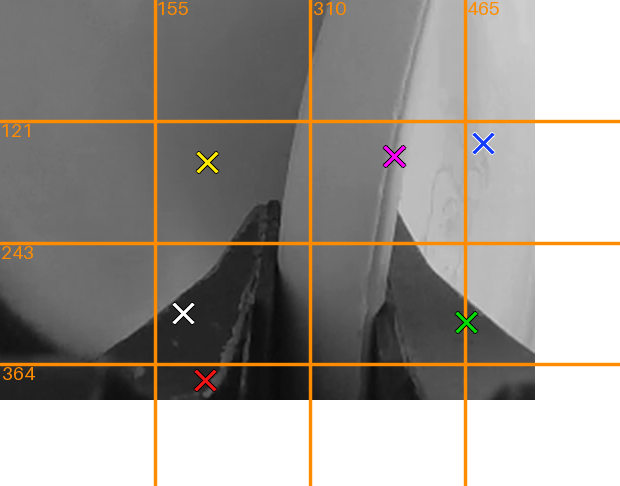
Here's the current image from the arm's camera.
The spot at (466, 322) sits 3.5 in from the camera.
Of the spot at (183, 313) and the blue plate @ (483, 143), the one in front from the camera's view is the spot at (183, 313).
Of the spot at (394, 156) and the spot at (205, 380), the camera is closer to the spot at (205, 380).
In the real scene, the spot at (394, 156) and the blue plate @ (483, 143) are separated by 4.9 in, point to point.
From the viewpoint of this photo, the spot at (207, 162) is 7.3 in away.
